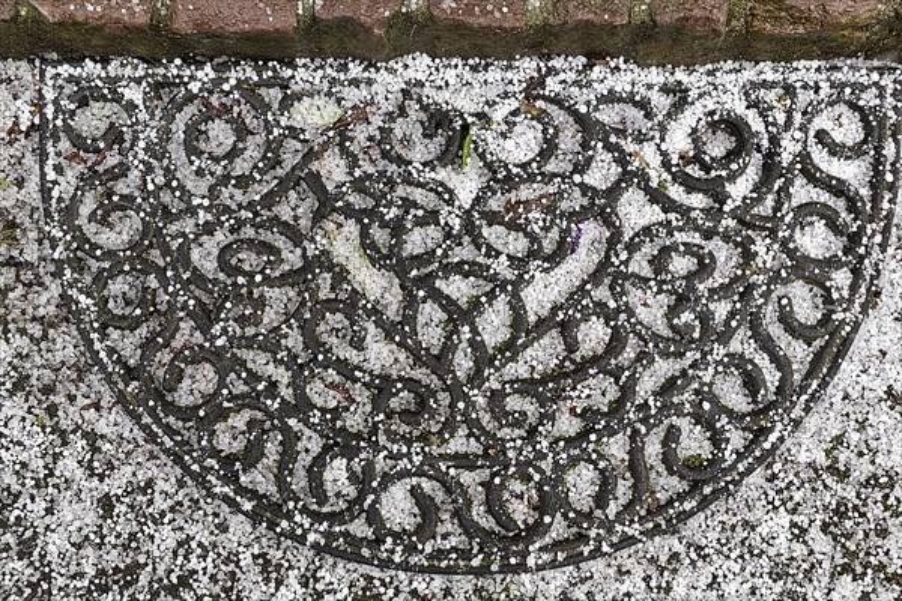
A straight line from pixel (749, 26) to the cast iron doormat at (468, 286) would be 12.6 inches long.
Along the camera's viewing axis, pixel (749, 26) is 40.6 inches out.
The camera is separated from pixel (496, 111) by 42.2 inches.
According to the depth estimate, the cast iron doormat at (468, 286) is 42.9 inches from the camera.
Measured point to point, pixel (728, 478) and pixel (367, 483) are 12.4 inches apart.
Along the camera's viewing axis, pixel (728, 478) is 42.9 inches out.
